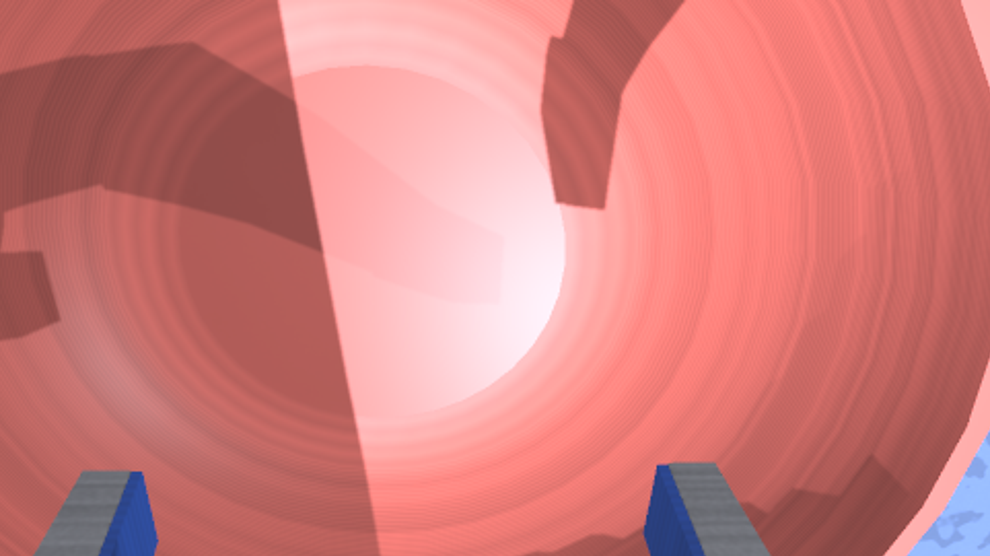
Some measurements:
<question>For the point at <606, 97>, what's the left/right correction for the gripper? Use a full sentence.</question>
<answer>The off-center distance of the point at <606, 97> from the gripper centerline is 3.1 cm right.</answer>
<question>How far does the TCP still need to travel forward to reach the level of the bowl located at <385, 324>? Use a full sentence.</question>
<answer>Along the gripper's pointing direction, the bowl located at <385, 324> lies ahead of the fingertips by 4.9 cm.</answer>
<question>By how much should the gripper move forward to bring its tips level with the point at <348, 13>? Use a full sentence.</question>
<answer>Moving straight along its axis, the tool tip reaches the level of the point at <348, 13> after 4.9 cm.</answer>
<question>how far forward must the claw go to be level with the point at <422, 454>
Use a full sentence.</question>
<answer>The forward distance from the fingertips along the gripper's pointing direction to the point at <422, 454> is 4.8 cm.</answer>
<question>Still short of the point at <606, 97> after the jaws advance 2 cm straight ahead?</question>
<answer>Yes.</answer>
